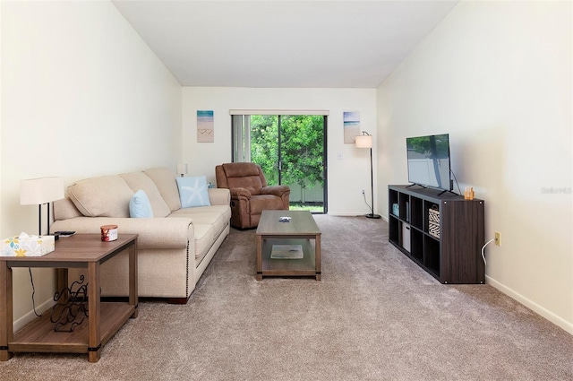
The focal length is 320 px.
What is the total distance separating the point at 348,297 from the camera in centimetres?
227

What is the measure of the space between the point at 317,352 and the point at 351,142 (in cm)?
478

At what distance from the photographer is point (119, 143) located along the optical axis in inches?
124

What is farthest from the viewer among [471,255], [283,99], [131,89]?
[283,99]

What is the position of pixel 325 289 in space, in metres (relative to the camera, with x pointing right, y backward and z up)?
(0.29, -2.42, -0.74)

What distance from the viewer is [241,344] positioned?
1657 mm

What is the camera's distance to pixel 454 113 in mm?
3010

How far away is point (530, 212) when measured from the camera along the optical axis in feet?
6.84

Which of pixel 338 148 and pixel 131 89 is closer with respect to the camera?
pixel 131 89

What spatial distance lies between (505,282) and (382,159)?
350 centimetres

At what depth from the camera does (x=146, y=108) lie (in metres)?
3.85

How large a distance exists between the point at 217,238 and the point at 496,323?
2.30 meters

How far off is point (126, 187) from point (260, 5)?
1966 mm

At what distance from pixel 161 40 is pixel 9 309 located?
3.15 metres

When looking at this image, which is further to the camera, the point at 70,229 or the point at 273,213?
the point at 273,213

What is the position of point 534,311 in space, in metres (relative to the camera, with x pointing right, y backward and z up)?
(1.55, -2.02, -0.76)

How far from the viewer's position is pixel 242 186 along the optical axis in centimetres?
516

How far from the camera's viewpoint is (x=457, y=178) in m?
2.96

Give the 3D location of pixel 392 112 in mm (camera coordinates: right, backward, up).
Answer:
(1636, -4977, 1201)

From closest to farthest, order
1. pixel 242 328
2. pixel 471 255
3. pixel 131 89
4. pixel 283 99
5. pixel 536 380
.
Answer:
pixel 536 380, pixel 242 328, pixel 471 255, pixel 131 89, pixel 283 99

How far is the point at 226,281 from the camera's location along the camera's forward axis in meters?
2.58

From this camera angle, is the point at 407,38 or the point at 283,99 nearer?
the point at 407,38

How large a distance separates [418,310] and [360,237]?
2.12m
